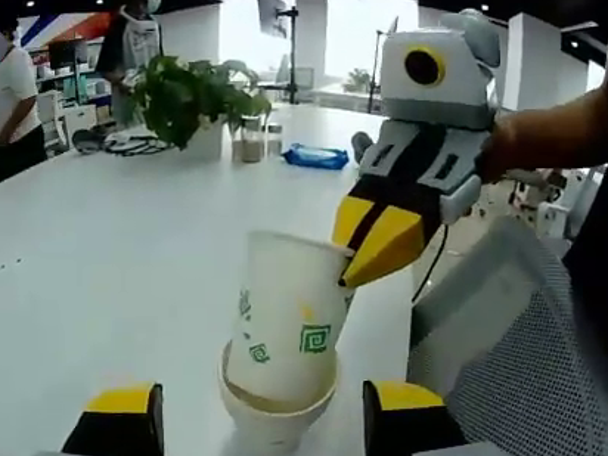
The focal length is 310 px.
Input: Of the surface at (45, 95) and the surface at (458, 161), which lies nearer to the camera?
Output: The surface at (458, 161).
Input: Can you tell how far the surface at (315, 118) is from the camera? No need to be exact. Say it as you would aloud.
Output: One hundred fifty-two centimetres.
Input: the depth at the surface at (481, 349)? No need to be exact. Say it as you would aloud.
Output: Twenty-seven centimetres.
Input: Tell me the distance from the viewpoint to the surface at (238, 115). No need to be exact. Say it as you would aloud.
Output: Seventy-eight centimetres.
